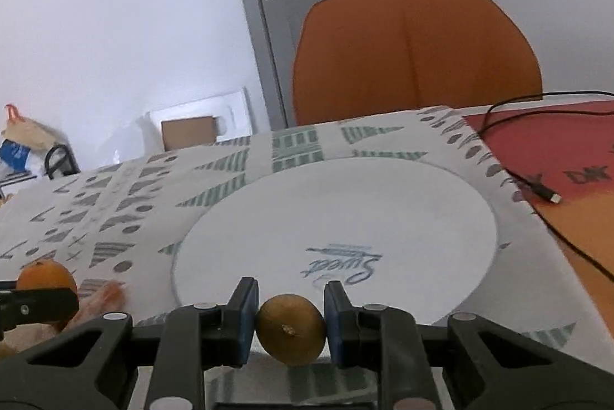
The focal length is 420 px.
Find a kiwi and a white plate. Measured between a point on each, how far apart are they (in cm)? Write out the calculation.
Kiwi: pixel (289, 327), depth ≈ 11.3 cm
White plate: pixel (410, 239), depth ≈ 27.7 cm
Offset in the image plane ≈ 8.1 cm
Depth offset = 27.7 − 11.3 = 16.4 cm
Straight-line distance = √(offset in the image plane² + depth offset²) = √(8.1² + 16.4²) = 18.3 cm
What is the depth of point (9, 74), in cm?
167.1
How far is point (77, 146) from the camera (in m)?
1.847
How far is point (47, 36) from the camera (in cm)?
160.3
